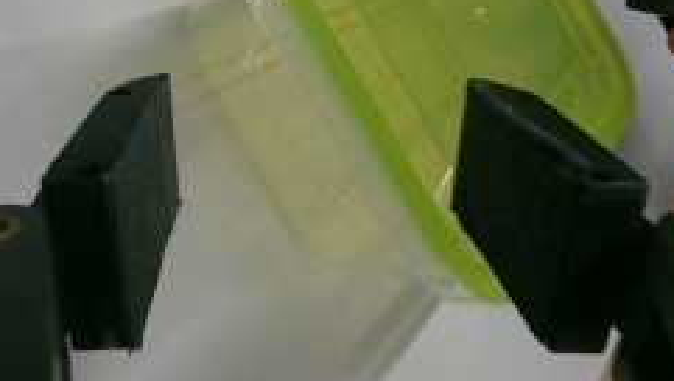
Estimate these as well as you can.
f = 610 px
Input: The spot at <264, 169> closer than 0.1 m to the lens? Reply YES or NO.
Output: NO.
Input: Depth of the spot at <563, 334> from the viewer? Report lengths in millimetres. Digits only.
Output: 89
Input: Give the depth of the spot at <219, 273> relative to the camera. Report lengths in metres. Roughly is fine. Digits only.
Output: 0.14
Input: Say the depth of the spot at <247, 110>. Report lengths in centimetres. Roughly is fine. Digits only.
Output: 16
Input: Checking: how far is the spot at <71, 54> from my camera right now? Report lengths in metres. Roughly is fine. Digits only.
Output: 0.13
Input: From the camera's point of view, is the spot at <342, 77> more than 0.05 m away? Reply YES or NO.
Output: YES.
